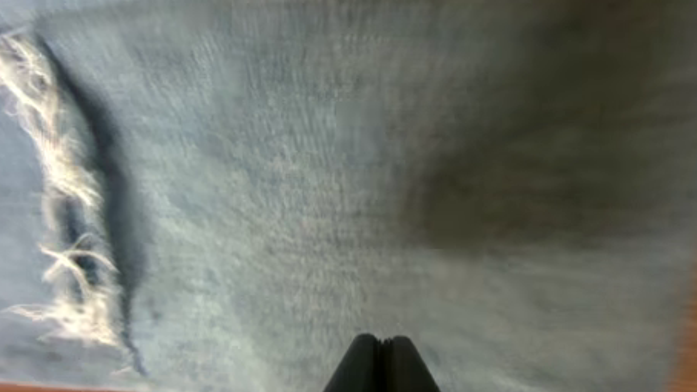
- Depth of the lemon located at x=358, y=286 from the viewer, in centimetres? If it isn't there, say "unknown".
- unknown
